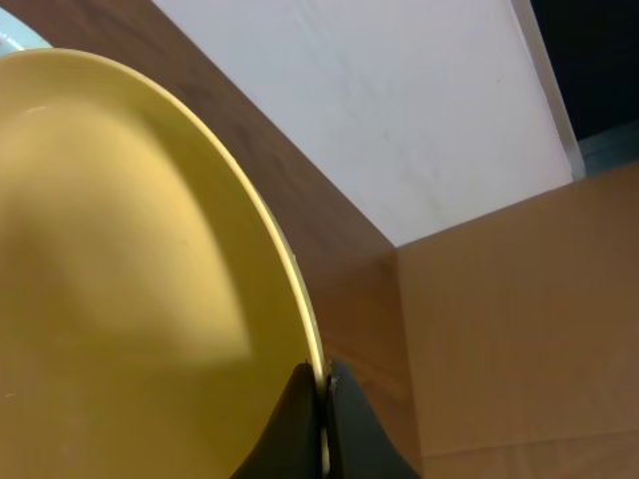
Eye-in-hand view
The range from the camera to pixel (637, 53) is 647 millimeters.
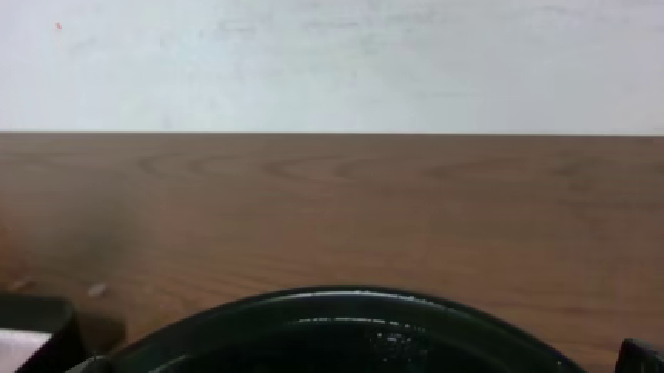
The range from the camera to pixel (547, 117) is 563 millimeters.
